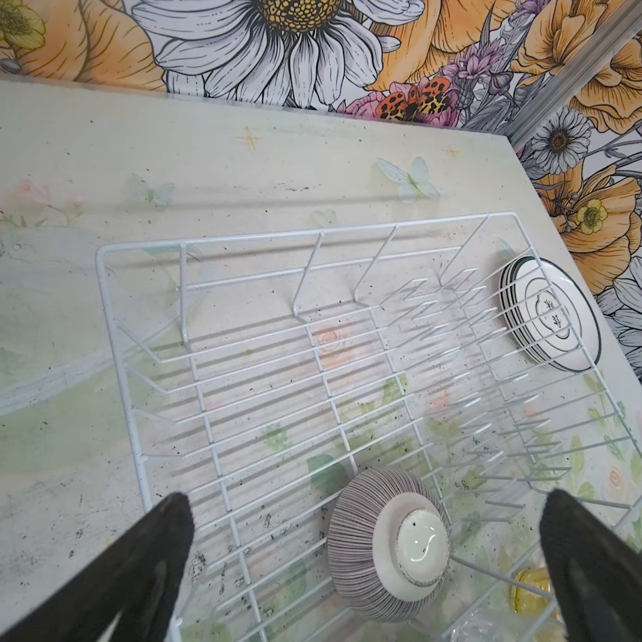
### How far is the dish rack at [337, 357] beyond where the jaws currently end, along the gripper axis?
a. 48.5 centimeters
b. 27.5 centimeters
b.

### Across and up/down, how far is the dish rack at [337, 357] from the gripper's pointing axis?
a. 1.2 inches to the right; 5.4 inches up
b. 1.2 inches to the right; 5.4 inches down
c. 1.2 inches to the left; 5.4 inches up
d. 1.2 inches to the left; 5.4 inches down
d.

